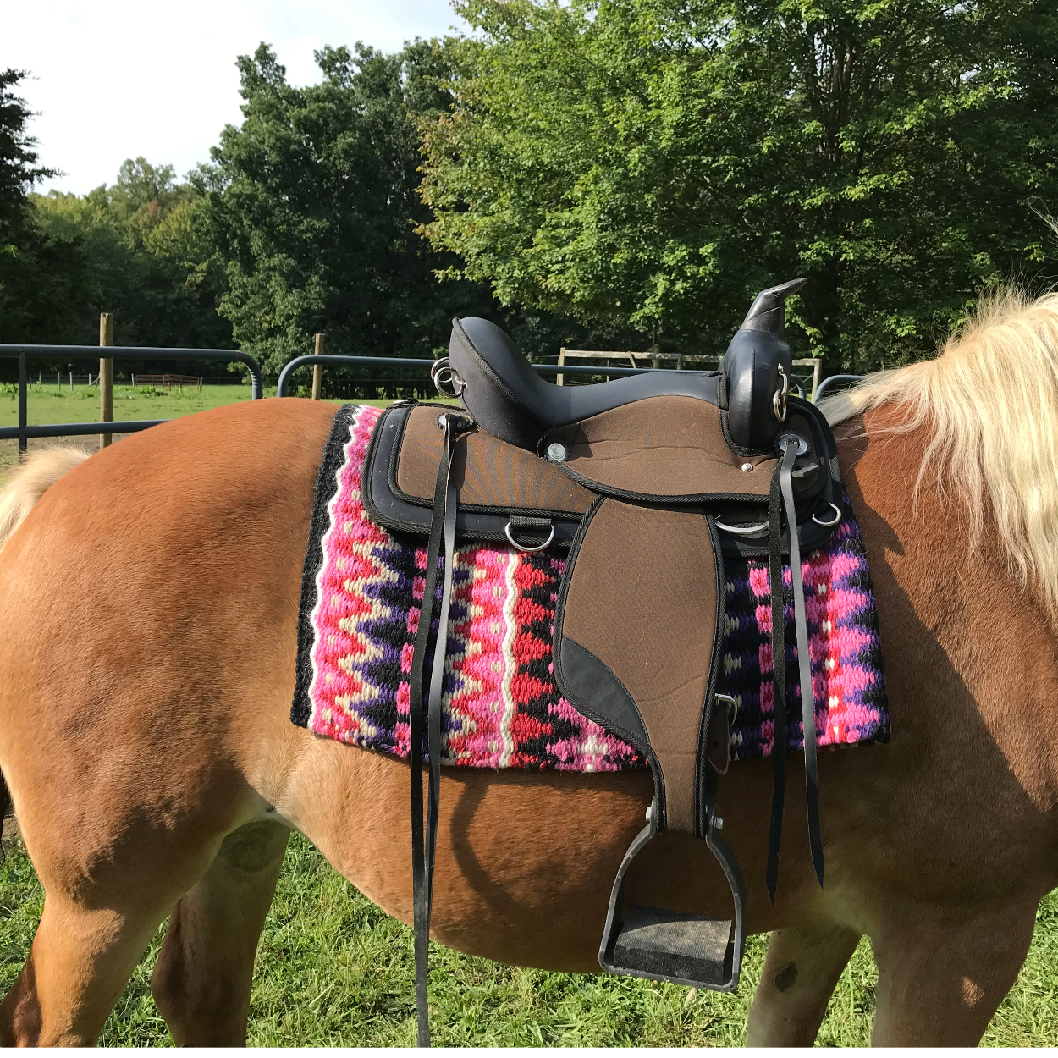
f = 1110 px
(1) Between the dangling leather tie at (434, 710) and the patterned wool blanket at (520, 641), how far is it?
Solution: That's roughly 14 cm.
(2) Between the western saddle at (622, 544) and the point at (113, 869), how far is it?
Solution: That's roughly 79 cm.
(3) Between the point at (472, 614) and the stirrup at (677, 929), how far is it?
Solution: That's roughly 48 cm.
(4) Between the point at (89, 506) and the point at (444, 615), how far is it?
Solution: That's roughly 52 cm.
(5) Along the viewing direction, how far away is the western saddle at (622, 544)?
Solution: Approximately 143 cm.
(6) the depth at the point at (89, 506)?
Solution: It's about 150 cm away.
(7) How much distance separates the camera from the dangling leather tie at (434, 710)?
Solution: Approximately 137 cm.
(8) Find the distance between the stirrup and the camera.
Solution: The stirrup sits about 141 cm away.
